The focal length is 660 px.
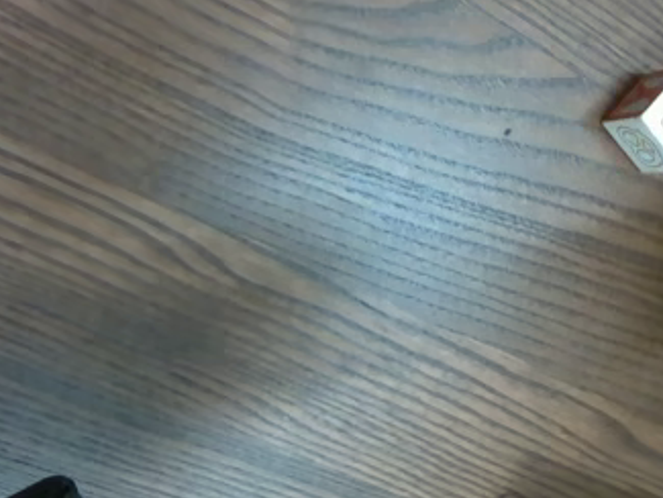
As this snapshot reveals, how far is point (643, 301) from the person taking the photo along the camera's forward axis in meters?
0.28

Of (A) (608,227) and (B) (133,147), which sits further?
(A) (608,227)

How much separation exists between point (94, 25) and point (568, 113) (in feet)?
0.60

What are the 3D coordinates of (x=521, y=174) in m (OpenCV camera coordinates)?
(0.079, -0.031, 0.270)

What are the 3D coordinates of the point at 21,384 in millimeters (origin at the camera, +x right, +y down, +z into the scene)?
(-109, 48, 248)

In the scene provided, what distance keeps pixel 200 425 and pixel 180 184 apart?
91 mm

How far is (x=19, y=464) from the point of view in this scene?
250 mm

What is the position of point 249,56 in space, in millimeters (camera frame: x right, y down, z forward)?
(-28, -69, 249)

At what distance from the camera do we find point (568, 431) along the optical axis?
28.5 centimetres

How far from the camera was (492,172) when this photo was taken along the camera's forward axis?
26.8 centimetres

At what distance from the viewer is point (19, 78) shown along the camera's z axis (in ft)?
0.78

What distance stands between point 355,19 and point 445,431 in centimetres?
17.0

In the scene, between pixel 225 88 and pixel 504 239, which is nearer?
pixel 225 88

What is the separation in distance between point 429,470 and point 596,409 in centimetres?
8.2

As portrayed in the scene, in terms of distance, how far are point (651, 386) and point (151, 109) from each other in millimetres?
244

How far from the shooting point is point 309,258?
0.852 feet

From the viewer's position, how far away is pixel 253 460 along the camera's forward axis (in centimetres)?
26.4

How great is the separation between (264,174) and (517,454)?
162 millimetres

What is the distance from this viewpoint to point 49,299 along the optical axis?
24.7 centimetres

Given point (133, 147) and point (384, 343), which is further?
point (384, 343)

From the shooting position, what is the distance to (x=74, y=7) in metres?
0.24
